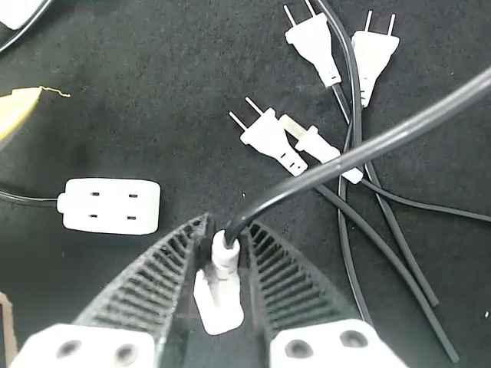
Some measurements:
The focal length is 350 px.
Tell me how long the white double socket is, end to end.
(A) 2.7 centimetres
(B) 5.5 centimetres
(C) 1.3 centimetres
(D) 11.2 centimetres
B
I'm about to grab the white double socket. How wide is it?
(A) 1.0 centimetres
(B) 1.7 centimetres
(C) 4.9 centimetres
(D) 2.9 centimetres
D
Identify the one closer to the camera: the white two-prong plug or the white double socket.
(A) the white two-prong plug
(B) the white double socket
A
